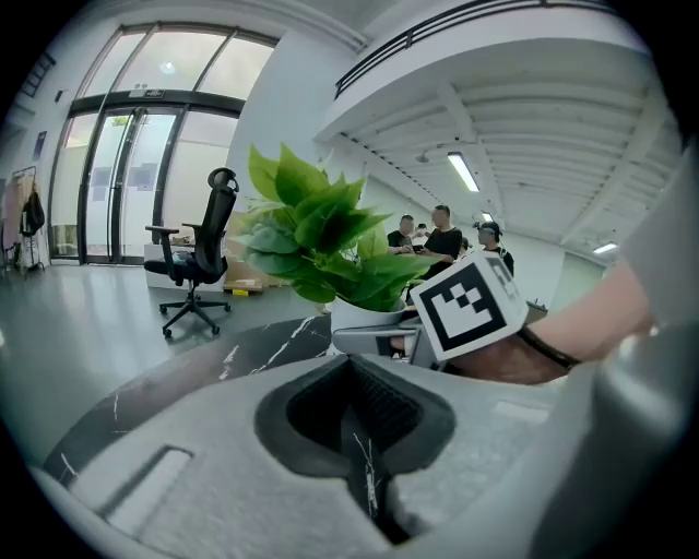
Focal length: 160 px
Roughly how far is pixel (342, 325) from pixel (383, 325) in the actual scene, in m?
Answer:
0.05 metres
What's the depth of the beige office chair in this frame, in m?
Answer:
There isn't a beige office chair in this view.
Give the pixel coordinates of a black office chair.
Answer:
(202, 257)
